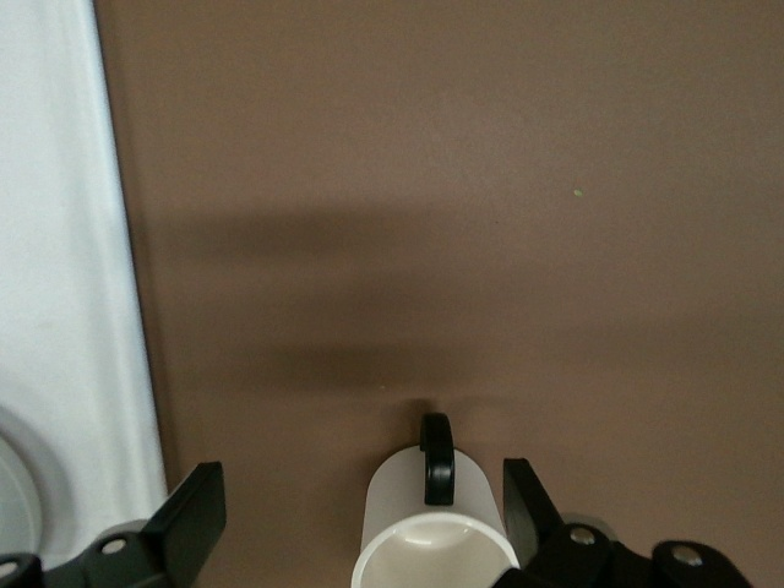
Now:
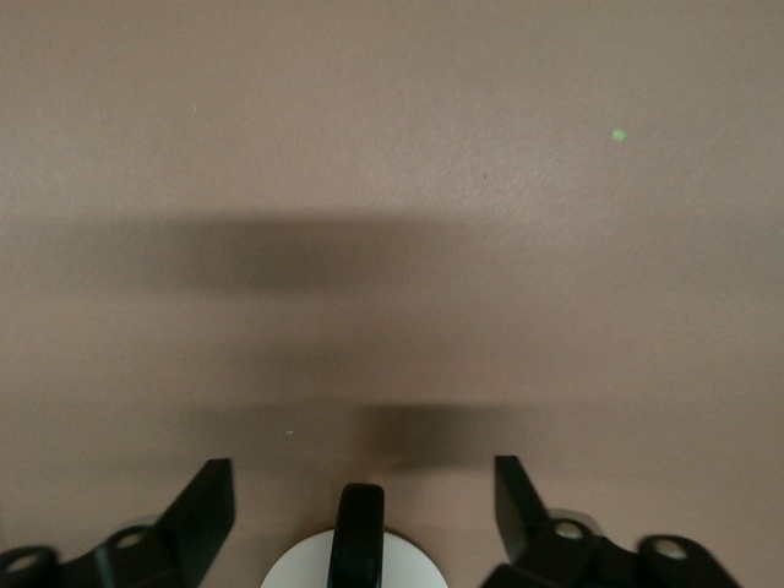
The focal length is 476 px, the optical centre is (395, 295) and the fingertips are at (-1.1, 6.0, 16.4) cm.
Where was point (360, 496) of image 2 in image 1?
[436, 416]
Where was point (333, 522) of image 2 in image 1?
[416, 440]
